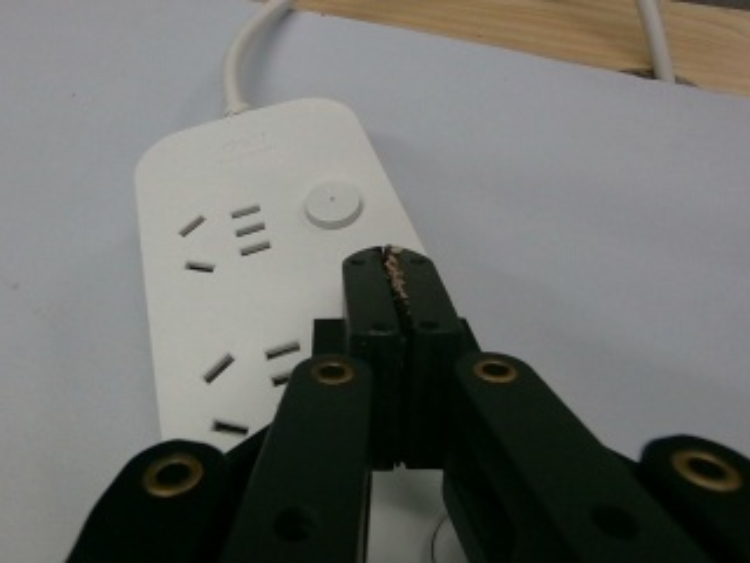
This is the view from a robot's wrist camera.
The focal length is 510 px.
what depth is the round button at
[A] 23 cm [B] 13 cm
B
